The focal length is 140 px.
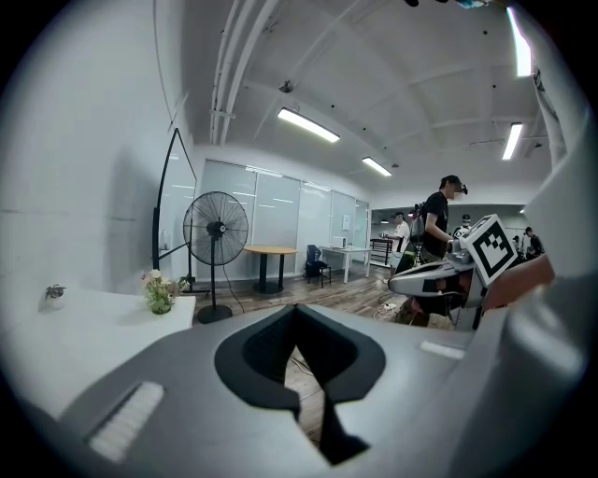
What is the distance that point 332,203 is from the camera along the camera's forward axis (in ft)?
13.124

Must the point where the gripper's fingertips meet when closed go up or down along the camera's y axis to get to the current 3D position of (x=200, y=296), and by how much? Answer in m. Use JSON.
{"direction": "down", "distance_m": 0.885}

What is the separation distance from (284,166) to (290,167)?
153 mm

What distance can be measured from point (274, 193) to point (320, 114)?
2.037 metres

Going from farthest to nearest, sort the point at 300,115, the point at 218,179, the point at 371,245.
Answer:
the point at 371,245 > the point at 218,179 > the point at 300,115

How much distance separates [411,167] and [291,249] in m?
4.870

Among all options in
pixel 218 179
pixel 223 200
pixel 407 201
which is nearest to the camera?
pixel 223 200

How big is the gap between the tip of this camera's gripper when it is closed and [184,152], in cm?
154.4

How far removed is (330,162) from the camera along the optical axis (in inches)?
152.95

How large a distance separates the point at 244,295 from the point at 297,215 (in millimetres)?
2175

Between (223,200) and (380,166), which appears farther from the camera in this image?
(380,166)

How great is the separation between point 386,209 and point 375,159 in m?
1.857

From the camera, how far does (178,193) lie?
104.9 cm

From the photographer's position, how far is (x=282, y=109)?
1698 millimetres

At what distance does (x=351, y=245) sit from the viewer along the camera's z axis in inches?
177.75

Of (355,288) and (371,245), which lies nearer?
(355,288)

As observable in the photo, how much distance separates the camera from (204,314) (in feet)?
4.476

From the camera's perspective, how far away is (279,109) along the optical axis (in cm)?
226.1

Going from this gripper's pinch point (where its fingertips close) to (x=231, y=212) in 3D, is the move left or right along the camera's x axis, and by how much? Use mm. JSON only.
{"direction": "left", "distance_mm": 722}

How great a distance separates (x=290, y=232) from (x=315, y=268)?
1024 millimetres

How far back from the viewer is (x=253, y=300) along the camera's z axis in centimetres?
198.4

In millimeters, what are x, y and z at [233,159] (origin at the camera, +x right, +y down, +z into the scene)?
(-1283, -1596, 2605)

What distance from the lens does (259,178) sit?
2920mm

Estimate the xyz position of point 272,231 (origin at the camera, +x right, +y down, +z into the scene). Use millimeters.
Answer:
(-497, -93, 3123)

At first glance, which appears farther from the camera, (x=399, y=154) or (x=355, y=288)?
(x=399, y=154)

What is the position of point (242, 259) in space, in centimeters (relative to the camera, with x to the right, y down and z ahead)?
(-108.5, 50.0, 281.4)

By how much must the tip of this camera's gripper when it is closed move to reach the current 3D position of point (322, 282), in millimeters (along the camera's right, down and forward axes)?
(594, 956, 2771)
